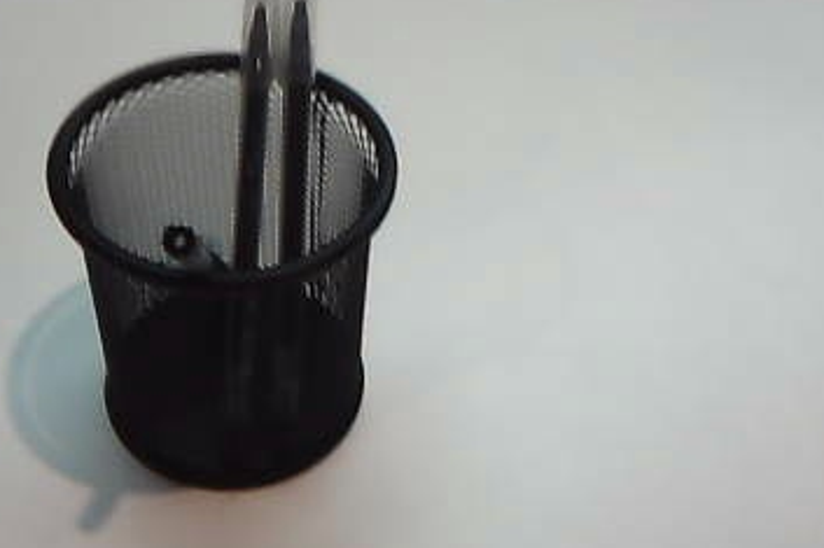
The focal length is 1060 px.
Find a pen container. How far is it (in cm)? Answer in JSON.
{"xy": [229, 360], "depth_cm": 28.1}
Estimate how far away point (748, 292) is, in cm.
39.3
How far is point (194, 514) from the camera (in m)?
0.314
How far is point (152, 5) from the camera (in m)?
0.490
